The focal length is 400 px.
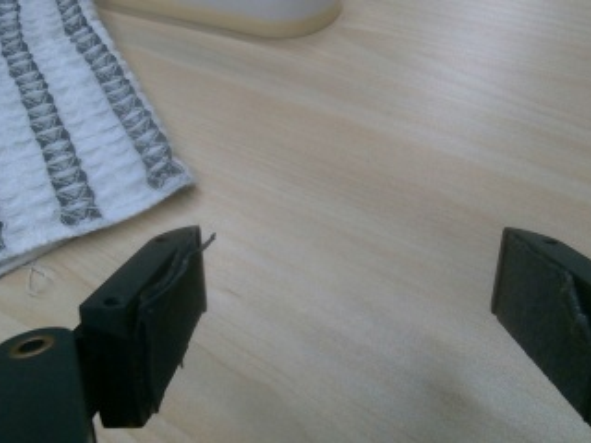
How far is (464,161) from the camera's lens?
6.49 inches

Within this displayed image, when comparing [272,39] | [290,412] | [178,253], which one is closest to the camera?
[178,253]

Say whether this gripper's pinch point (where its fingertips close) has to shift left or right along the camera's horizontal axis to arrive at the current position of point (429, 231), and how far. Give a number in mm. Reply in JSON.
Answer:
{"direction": "right", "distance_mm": 37}

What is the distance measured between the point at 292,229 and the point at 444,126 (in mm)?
85

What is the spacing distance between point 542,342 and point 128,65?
0.229 meters

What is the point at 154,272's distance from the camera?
2.95 inches

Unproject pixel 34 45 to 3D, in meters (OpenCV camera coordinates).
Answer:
(-0.144, -0.098, 0.226)

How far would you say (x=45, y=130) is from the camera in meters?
0.189

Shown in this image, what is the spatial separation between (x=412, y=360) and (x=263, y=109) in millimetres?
130

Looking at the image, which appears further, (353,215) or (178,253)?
(353,215)

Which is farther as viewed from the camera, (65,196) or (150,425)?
(65,196)

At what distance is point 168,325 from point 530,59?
21.2cm

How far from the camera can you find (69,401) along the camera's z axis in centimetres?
5.2

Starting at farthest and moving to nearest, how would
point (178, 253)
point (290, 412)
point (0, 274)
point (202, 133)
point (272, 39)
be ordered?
point (272, 39), point (202, 133), point (0, 274), point (290, 412), point (178, 253)

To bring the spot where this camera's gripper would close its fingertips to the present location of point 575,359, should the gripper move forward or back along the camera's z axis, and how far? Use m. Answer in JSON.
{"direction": "back", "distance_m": 0.043}

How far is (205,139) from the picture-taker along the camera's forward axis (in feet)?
0.608

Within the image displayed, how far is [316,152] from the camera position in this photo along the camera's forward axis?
0.575ft

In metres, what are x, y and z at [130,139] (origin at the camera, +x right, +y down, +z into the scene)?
(-0.072, -0.036, 0.178)

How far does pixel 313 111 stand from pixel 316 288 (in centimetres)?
9.0

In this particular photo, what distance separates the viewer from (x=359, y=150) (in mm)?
174

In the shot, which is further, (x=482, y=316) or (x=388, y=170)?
(x=388, y=170)

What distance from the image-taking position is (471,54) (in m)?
0.203

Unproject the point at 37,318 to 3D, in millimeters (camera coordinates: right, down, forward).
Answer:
(-91, 34, 144)

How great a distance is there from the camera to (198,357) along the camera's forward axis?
13.1 cm

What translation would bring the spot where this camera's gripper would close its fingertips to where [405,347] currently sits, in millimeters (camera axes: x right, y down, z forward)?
(22, 34, 14)

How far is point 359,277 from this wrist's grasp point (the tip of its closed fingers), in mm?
33

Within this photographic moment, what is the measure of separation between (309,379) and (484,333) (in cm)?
5.8
